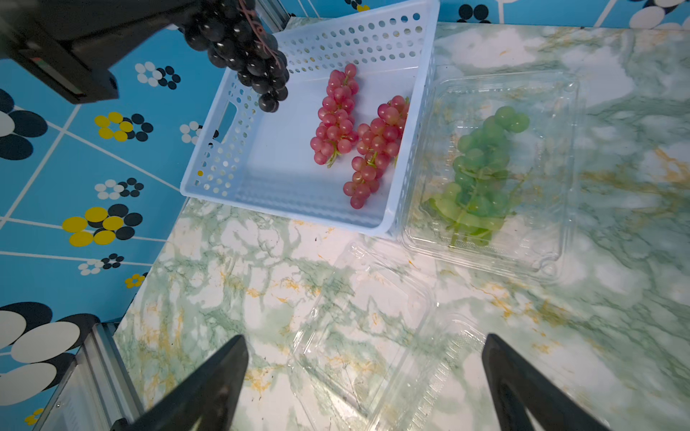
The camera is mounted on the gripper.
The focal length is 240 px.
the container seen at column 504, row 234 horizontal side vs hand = right
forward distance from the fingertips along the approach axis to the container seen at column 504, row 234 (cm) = 14.9
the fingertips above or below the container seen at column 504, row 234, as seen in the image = below
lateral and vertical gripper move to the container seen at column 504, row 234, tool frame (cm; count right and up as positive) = [14.7, -4.2]
